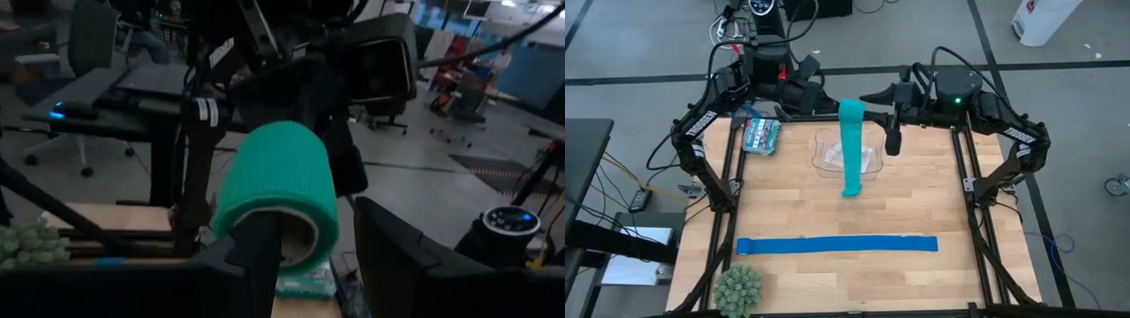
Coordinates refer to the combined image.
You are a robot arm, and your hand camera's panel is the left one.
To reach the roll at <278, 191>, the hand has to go left.
